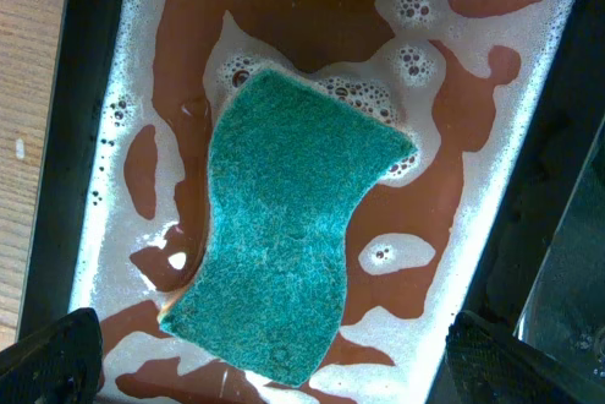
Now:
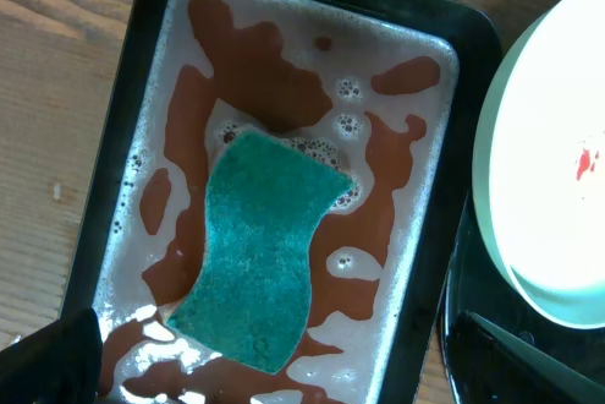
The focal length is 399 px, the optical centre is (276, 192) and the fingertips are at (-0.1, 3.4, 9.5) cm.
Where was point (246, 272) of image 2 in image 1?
[262, 264]
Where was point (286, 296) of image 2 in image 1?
[314, 294]
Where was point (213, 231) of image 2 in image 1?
[219, 209]
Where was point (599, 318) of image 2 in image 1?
out of view
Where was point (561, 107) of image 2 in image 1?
out of view
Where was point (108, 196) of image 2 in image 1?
[80, 158]
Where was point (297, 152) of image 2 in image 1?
[335, 101]
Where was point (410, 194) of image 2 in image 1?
[487, 159]
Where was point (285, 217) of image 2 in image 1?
[316, 192]
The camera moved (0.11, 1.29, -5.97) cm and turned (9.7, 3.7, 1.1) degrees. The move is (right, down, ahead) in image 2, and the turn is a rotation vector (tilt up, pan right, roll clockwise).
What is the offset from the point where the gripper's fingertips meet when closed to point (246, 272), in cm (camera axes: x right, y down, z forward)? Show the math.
Same point in image 1: (262, 264)
Lens distortion: small
Without the rotation = (262, 264) rotated by (-9.7, -3.7, -1.1) degrees = (237, 338)
Disparity in y = 338 - 272 = 66 px
Pixels from centre = 338 - 192 = 146 px
Depth = (focal length * move down - pixels from centre * move ahead) / disparity = (399 * 1.29 - 146 * (-5.97)) / 66 = (514.71 - (-871.62)) / 66 = 1386.33 / 66 = 21.0 cm
Right of the camera = (x - centre x) * depth / focal length = (246 - 276) * 21.0 / 399 = -1.6 cm
Down from the camera = (y - centre y) * depth / focal length = (272 - 192) * 21.0 / 399 = 4.2 cm
From the fingertips = (right, down, depth) - fingertips = (-1.6, 4.2, 21.0) - (-0.1, 3.4, 9.5) = (-1.5, 0.8, 11.5) cm
Between the fingers? no
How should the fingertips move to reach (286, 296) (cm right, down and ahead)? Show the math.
Same point in image 1: (314, 294)
Lens distortion: small
Without the rotation = (314, 294) rotated by (-9.7, -3.7, -1.1) degrees = (292, 369)
Disparity in y = 369 - 296 = 73 px
Pixels from centre = 369 - 192 = 177 px
Depth = (focal length * move down - pixels from centre * move ahead) / disparity = (399 * 1.29 - 177 * (-5.97)) / 73 = (514.71 - (-1056.69)) / 73 = 1571.4 / 73 = 21.5 cm
Right of the camera = (x - centre x) * depth / focal length = (286 - 276) * 21.5 / 399 = 0.5 cm
Down from the camera = (y - centre y) * depth / focal length = (296 - 192) * 21.5 / 399 = 5.6 cm
From the fingertips = (right, down, depth) - fingertips = (0.5, 5.6, 21.5) - (-0.1, 3.4, 9.5) = (0.6, 2.2, 12.0) cm
Between the fingers? no
